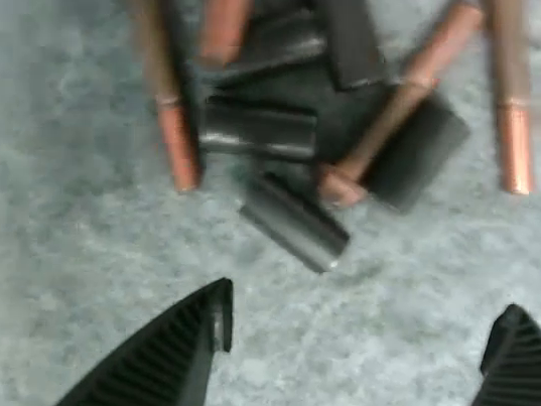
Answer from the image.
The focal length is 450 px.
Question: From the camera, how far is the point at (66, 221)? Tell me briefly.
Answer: 15.7 centimeters, roughly.

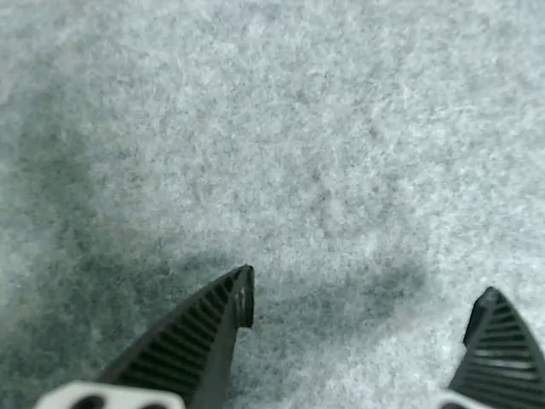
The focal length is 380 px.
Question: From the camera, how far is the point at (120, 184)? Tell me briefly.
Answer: 14.5 centimeters, roughly.

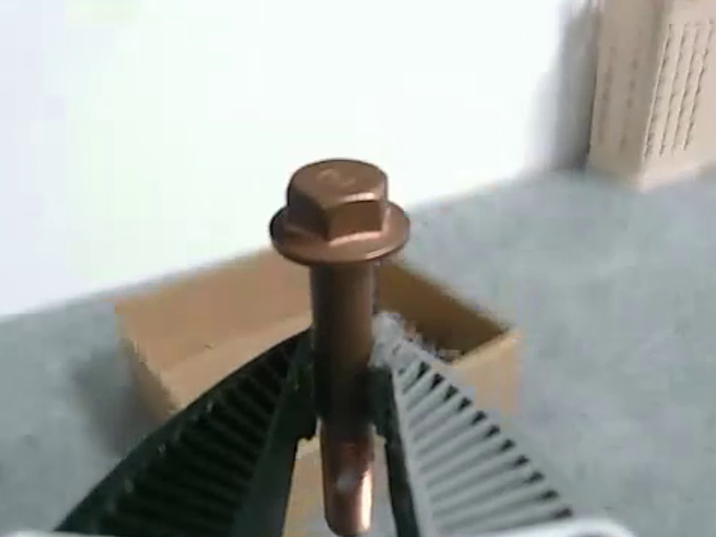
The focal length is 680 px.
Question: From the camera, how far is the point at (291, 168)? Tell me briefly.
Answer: 50.9 centimeters, roughly.

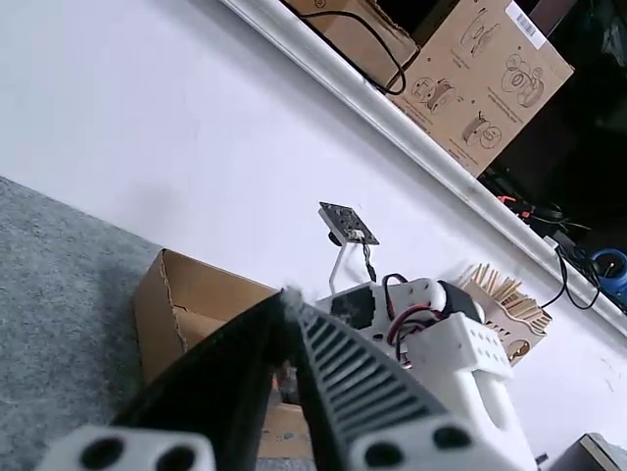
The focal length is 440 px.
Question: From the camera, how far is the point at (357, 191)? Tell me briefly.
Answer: 54.0 centimeters, roughly.

